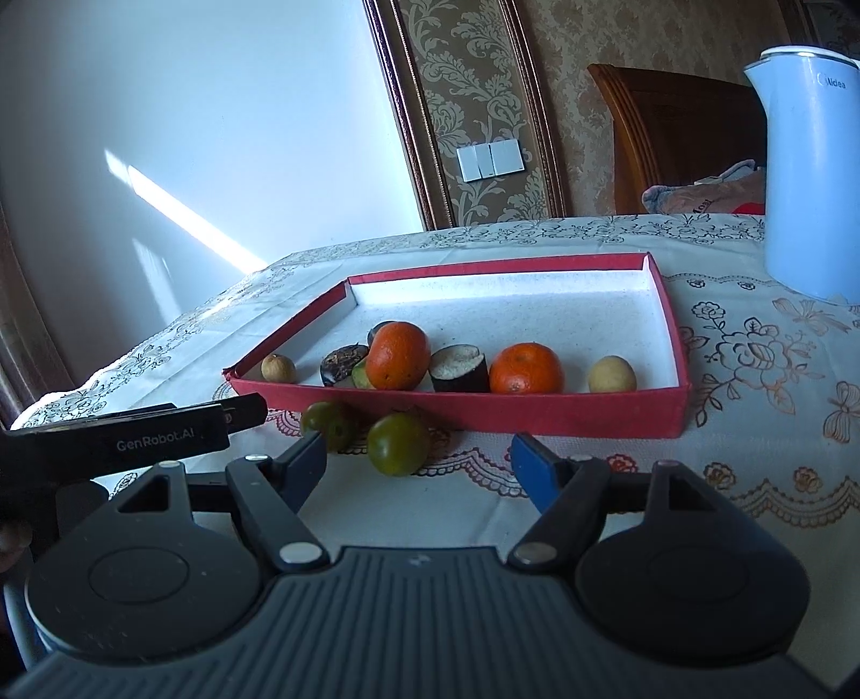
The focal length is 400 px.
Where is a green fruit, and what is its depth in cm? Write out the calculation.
Pixel: (398, 440)
Opposite edges: (367, 444), (431, 444)
Apparent size = 431 − 367 = 64 px
Actual size ≈ 3.3 cm
Distance = focal length × actual size ÷ apparent size = 400 × 3.3 ÷ 64 = 20.6 cm
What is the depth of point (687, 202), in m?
0.845
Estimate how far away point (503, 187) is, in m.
0.986
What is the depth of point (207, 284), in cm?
97.9
